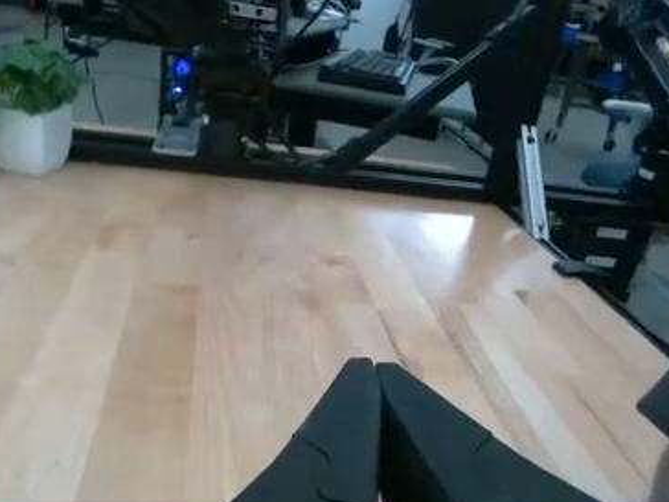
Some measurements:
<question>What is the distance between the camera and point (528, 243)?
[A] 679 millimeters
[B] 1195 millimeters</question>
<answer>A</answer>
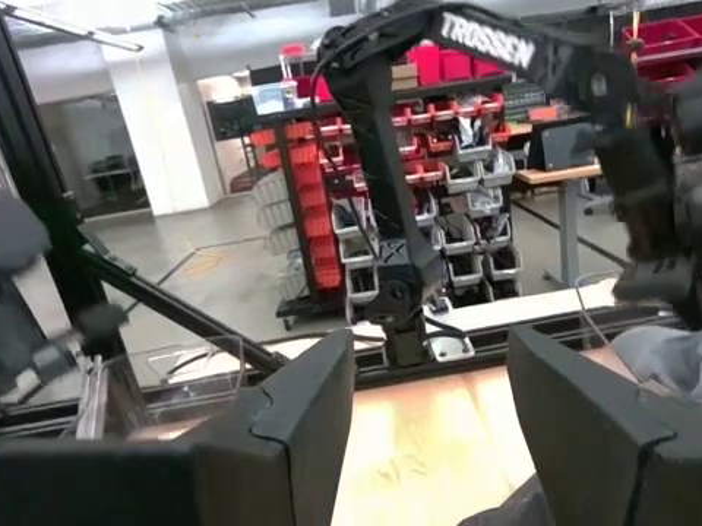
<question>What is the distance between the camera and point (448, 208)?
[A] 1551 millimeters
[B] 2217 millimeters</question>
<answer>B</answer>
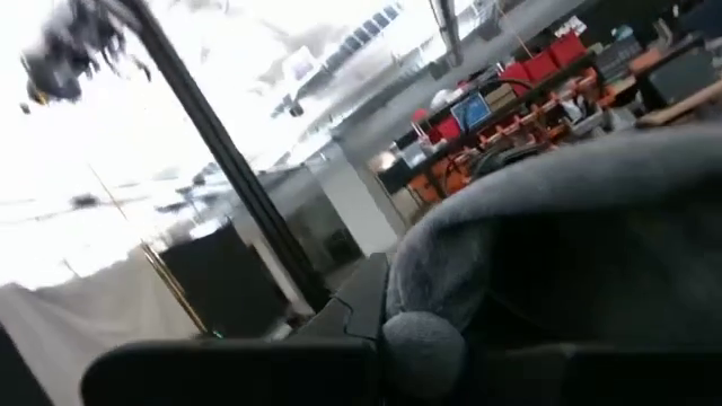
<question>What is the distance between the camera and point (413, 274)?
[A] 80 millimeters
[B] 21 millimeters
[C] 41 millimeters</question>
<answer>A</answer>
